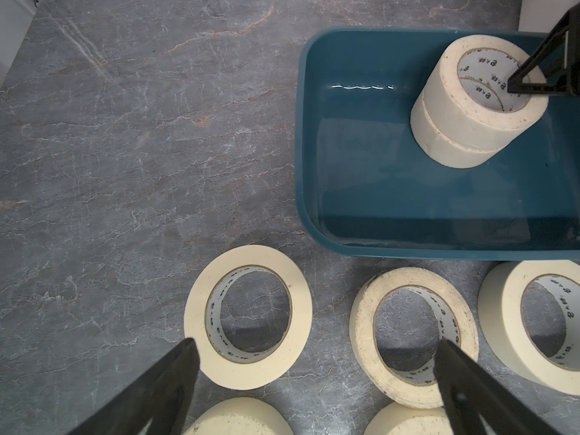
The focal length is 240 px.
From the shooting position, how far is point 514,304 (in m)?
0.21

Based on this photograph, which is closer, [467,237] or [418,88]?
[467,237]

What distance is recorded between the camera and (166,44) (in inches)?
14.76

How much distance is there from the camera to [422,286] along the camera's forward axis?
0.727 feet

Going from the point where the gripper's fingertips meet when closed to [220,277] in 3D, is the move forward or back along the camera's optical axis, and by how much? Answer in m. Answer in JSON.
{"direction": "forward", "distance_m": 0.143}

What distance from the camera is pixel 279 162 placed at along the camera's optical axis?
30.9cm

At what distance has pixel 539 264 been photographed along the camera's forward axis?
8.54 inches

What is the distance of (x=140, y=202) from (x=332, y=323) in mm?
257

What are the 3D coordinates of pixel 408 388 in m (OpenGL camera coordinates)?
(0.102, -0.137, -0.199)

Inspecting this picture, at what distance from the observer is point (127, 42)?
37.9 cm

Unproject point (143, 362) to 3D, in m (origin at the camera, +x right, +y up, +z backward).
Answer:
(-0.143, -0.134, -0.256)

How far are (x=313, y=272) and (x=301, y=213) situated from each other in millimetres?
83

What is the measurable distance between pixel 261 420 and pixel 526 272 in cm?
27.6

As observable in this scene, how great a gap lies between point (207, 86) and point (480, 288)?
0.42m

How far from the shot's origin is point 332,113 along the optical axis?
317mm

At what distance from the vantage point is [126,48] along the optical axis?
0.38 m

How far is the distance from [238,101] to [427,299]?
32.7cm

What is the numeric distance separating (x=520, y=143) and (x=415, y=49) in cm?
17.7

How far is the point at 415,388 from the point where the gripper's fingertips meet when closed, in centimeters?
16.7

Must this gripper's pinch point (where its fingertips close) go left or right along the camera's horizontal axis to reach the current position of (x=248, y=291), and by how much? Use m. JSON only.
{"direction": "left", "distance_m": 0.052}

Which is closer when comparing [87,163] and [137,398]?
[137,398]

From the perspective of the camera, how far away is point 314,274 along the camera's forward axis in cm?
26.6

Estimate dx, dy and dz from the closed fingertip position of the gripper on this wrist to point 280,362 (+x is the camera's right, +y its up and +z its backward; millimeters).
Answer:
(-17, -69, -119)

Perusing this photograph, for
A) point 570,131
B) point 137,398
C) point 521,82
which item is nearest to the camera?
point 137,398

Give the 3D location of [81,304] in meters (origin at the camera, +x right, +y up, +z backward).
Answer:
(-0.215, -0.085, -0.277)

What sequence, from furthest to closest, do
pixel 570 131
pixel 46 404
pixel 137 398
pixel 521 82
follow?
pixel 570 131 > pixel 46 404 > pixel 521 82 > pixel 137 398
